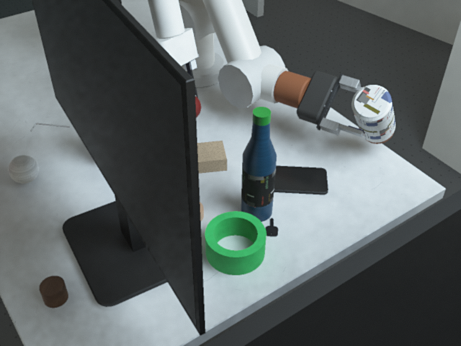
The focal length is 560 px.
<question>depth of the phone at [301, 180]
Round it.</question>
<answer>112 cm</answer>
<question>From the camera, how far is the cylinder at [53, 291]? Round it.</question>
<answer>89 cm</answer>
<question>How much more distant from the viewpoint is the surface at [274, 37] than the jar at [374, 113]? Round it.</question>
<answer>228 cm</answer>
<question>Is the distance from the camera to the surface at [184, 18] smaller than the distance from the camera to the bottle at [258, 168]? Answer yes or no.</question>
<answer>no</answer>
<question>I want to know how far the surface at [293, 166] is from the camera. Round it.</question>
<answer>115 cm</answer>
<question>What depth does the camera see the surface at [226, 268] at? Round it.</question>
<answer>95 cm</answer>
